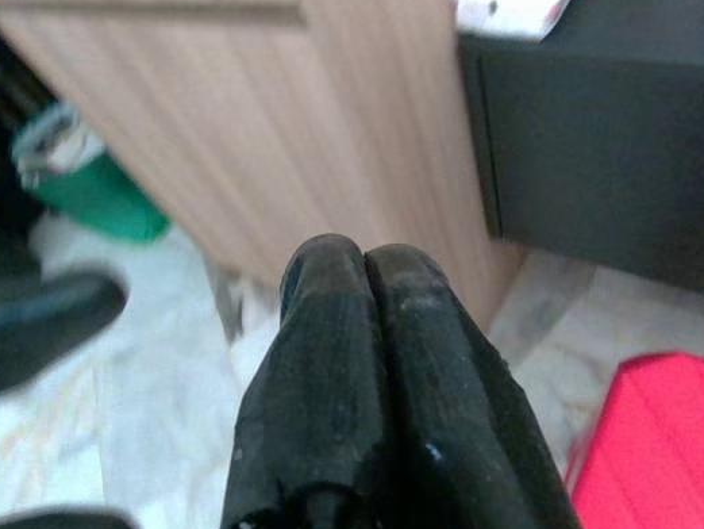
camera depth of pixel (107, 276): 153mm
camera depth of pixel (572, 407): 837mm
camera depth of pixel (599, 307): 911mm
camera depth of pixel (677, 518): 353mm
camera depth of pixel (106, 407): 1128mm
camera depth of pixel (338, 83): 421mm
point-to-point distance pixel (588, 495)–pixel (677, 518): 53mm
